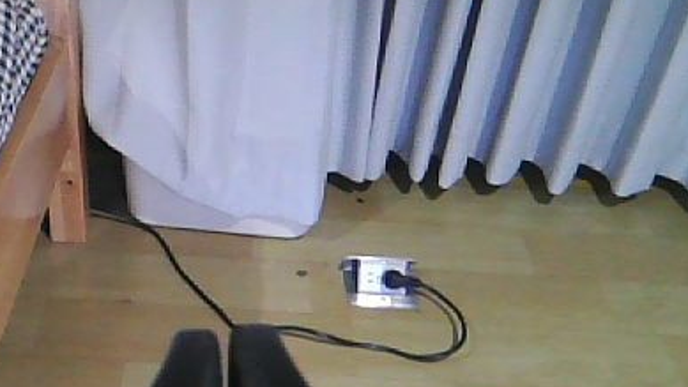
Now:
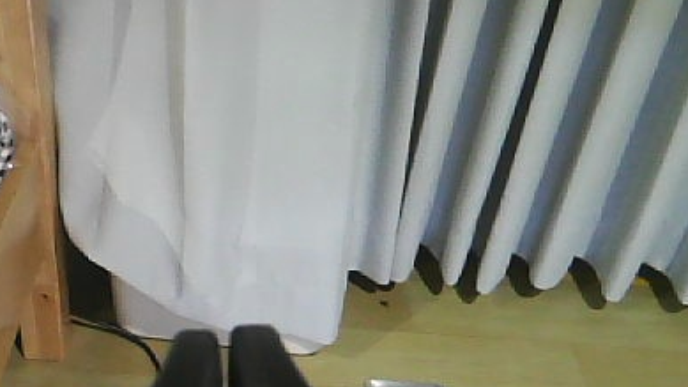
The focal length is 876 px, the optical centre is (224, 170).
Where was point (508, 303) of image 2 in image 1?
[467, 199]
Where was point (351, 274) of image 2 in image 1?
[331, 174]
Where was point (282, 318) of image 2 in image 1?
[271, 201]
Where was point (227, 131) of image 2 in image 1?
[223, 33]
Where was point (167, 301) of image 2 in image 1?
[173, 183]
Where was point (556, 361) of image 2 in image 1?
[506, 243]
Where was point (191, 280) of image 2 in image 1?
[194, 164]
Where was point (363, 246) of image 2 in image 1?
[341, 149]
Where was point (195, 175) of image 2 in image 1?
[197, 71]
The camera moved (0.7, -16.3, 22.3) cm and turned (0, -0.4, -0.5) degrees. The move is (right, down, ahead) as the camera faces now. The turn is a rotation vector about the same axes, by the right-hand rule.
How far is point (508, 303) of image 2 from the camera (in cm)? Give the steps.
Match in image 1: (467, 199)
Lens distortion: small
Corrected for the turn = (467, 199) rotated by (0, 0.4, 0.5) degrees = (473, 201)
Disparity in y = 201 - 303 = -102 px
Pixels from centre = 201 - 170 = 31 px
Depth = (focal length * move down - pixels from centre * move ahead) / disparity = (876 * (-16.3) - 31 * 22.3) / (-102) = (-14278.8 - 691.3) / (-102) = -14970.1 / (-102) = 146.8 cm
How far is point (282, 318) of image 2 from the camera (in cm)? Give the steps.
Match in image 1: (271, 201)
Lens distortion: small
Corrected for the turn = (271, 201) rotated by (0, 0.4, 0.5) degrees = (277, 201)
Disparity in y = 201 - 318 = -117 px
Pixels from centre = 201 - 170 = 31 px
Depth = (focal length * move down - pixels from centre * move ahead) / disparity = (876 * (-16.3) - 31 * 22.3) / (-117) = (-14278.8 - 691.3) / (-117) = -14970.1 / (-117) = 127.9 cm
